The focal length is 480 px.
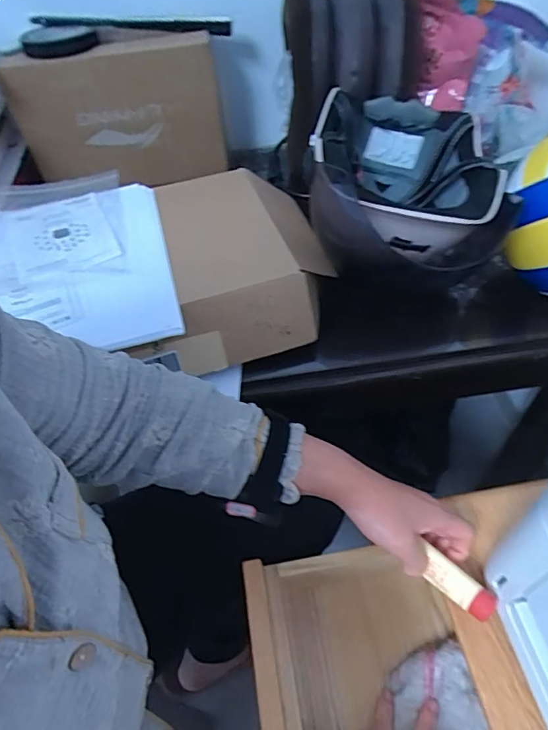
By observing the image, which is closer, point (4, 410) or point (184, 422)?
point (4, 410)

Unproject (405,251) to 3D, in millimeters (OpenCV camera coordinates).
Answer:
(154, -132, 561)

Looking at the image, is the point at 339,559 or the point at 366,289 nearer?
the point at 339,559

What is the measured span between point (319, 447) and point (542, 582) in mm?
193

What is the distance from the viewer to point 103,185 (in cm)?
67.7

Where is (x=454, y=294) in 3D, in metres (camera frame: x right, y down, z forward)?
(0.235, -0.092, 0.625)

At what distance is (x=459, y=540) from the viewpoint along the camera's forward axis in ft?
1.412

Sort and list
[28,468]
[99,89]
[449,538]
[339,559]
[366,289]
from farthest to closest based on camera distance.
[99,89] > [366,289] > [339,559] > [449,538] > [28,468]

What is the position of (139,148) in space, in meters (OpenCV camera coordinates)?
(-0.223, -0.359, 0.805)

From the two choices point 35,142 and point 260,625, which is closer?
point 260,625

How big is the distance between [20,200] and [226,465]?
52.0cm

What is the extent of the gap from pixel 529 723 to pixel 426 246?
456 millimetres

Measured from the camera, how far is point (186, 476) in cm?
37.5

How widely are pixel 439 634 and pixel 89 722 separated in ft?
1.231

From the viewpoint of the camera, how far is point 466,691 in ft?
1.461

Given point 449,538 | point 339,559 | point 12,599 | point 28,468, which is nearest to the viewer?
point 12,599

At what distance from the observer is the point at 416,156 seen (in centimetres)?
69.6

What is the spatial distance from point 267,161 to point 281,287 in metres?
0.441

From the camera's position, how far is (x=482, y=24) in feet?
2.353

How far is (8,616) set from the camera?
232 millimetres

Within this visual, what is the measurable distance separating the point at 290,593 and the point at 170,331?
1.060ft

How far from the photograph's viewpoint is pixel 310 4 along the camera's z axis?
24.25 inches

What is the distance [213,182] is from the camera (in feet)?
2.207
